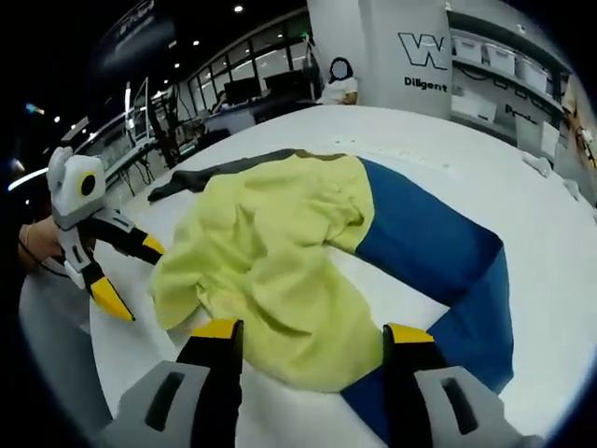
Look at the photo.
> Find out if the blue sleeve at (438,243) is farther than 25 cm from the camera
No
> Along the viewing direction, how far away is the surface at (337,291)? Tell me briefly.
14.3 cm or so.
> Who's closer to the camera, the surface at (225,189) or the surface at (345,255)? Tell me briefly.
The surface at (345,255) is nearer.
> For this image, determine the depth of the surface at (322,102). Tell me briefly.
176.3 cm.
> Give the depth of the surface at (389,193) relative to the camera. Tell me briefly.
Estimated at 22.8 cm.
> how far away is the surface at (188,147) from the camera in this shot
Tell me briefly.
The camera is 333.3 cm from the surface at (188,147).
